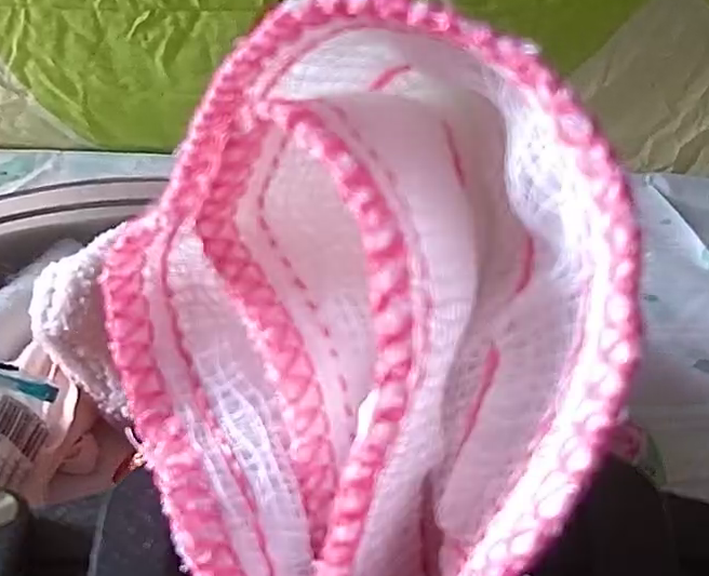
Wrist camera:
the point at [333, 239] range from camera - 68 millimeters
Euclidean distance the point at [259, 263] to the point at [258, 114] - 17 millimeters
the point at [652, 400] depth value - 270 millimeters
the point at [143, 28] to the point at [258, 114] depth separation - 366 millimeters
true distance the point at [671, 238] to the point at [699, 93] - 159 millimeters
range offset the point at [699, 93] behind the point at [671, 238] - 67 millimeters
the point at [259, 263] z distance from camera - 70 millimeters
